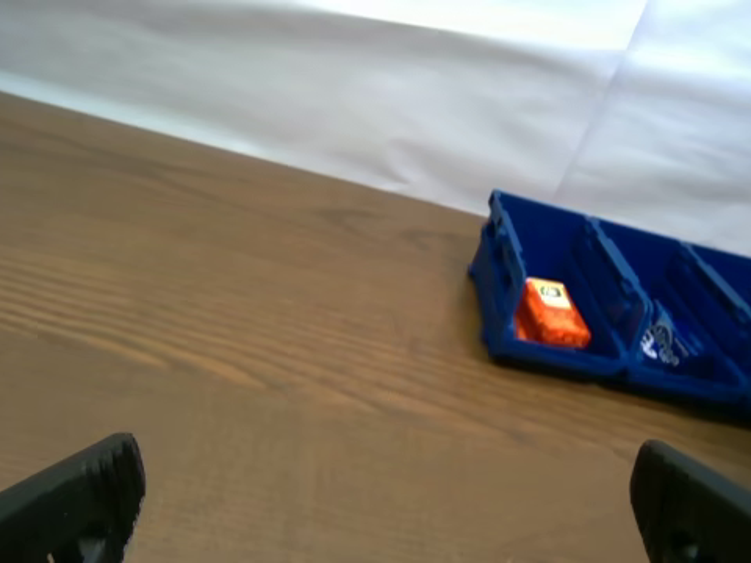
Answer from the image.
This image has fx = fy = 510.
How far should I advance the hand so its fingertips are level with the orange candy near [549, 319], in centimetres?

26.8 cm

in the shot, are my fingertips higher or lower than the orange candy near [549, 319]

Lower

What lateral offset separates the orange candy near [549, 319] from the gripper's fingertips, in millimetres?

Right by 114 mm

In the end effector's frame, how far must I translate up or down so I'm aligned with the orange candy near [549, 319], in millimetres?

Down by 123 mm

